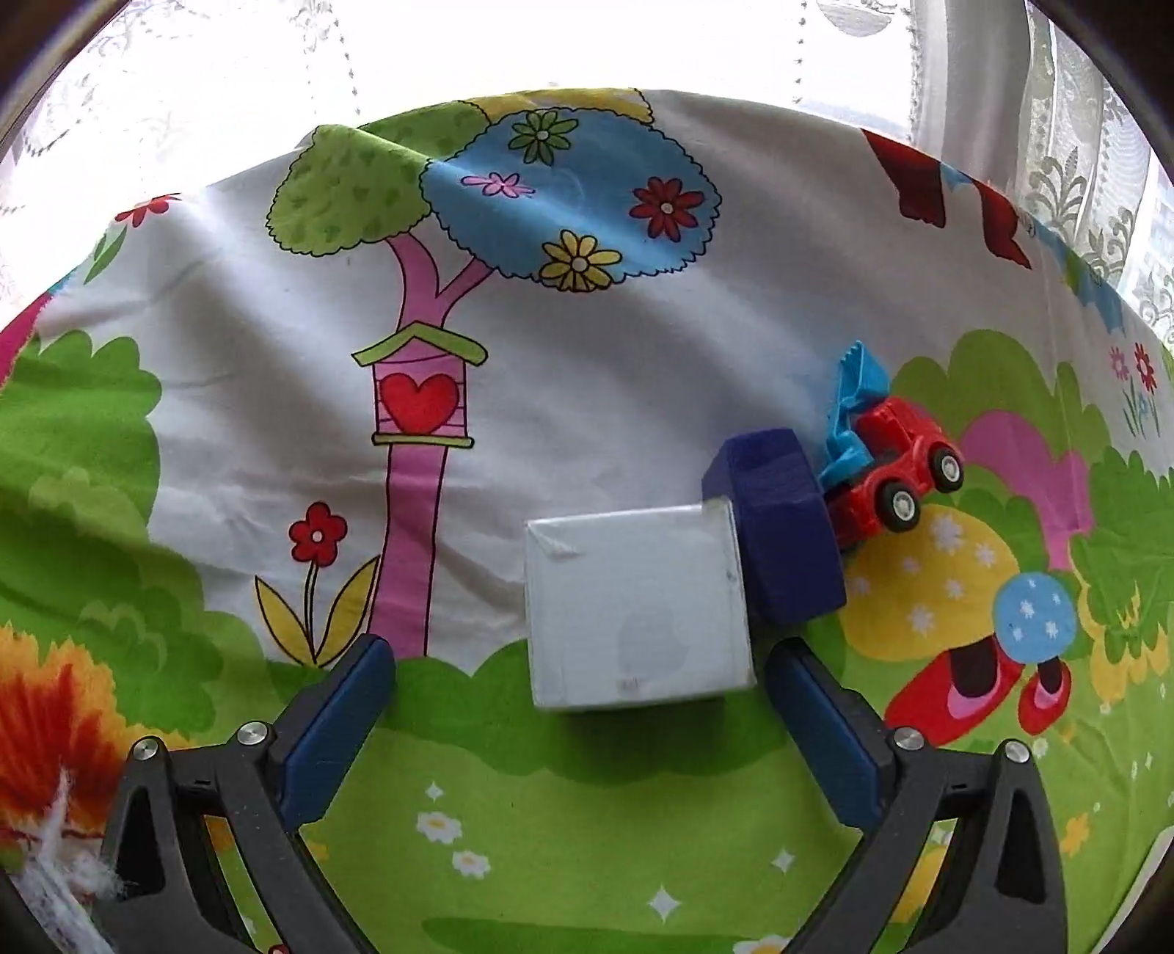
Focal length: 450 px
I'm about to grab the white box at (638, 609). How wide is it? Somewhere near 4.3 centimeters.
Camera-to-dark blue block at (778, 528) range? Approximately 9.9 centimeters.
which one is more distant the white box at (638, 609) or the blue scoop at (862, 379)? It's the blue scoop.
